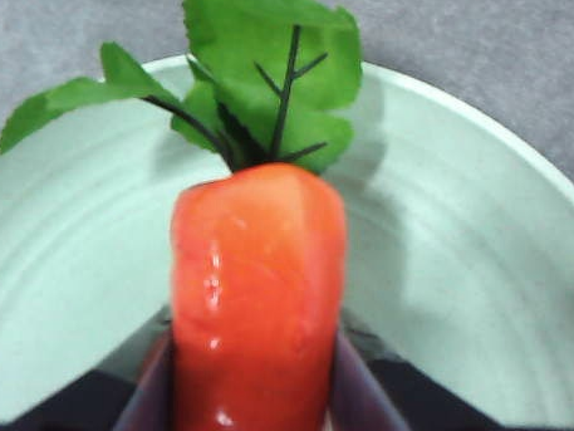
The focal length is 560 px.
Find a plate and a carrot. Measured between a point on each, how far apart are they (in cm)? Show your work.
Plate: pixel (490, 273), depth ~ 14.4 cm
Carrot: pixel (259, 235), depth ~ 10.7 cm
Offset across the image ~ 6.0 cm
Depth offset = 14.4 - 10.7 = 3.7 cm
Distance = sqrt(offset across the image**2 + depth offset**2) = sqrt(6.0**2 + 3.7**2) = 7.0 cm
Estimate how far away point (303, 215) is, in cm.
10.8
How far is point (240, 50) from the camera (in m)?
0.128
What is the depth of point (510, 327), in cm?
13.9
